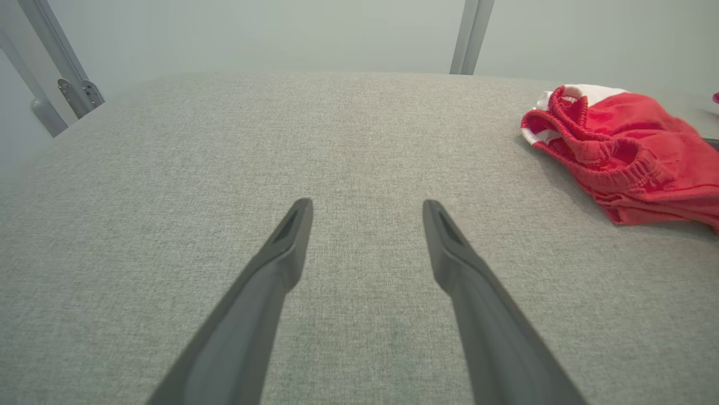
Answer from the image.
point <334, 224> camera distance - 0.19 m.
point <185, 18> camera distance - 0.61 m.
point <146, 167> camera distance - 0.23 m.
point <256, 185> camera distance - 0.21 m.
point <162, 305> camera distance - 0.15 m.
point <100, 356> camera distance - 0.13 m.
depth reading for point <517, 88> - 0.37 m.
